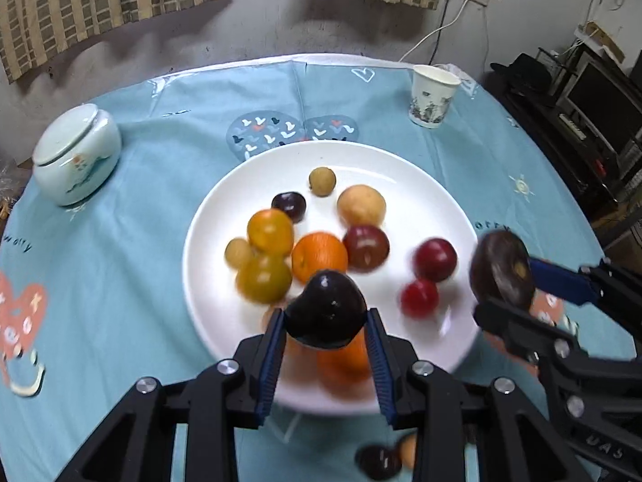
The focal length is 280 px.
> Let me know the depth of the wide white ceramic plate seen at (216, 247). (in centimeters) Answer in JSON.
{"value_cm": 22.2}
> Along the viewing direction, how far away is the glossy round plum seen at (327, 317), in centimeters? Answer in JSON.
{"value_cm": 10.7}
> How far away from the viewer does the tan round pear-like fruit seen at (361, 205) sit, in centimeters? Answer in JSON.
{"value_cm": 23.6}
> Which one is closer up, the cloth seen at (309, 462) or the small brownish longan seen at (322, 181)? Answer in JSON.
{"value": "cloth"}
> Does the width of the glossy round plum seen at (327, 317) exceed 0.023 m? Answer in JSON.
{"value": true}
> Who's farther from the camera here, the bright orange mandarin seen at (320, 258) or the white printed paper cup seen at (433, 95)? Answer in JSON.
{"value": "white printed paper cup"}
